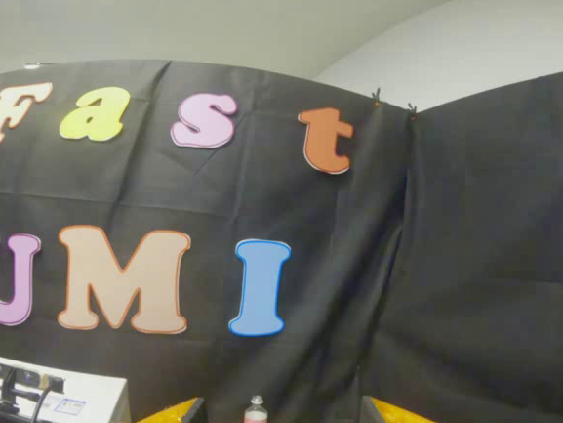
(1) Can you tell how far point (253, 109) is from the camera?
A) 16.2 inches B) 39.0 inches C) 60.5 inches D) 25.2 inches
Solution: B) 39.0 inches
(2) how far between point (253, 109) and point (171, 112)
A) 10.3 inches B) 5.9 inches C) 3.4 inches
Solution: A) 10.3 inches
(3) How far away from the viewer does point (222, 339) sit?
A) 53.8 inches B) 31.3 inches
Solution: B) 31.3 inches
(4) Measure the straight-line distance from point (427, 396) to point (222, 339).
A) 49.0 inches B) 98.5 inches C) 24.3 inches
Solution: C) 24.3 inches
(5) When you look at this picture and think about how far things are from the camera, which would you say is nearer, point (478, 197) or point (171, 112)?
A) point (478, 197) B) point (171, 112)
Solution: A) point (478, 197)
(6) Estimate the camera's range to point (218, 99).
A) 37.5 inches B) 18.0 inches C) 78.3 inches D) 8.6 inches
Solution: A) 37.5 inches
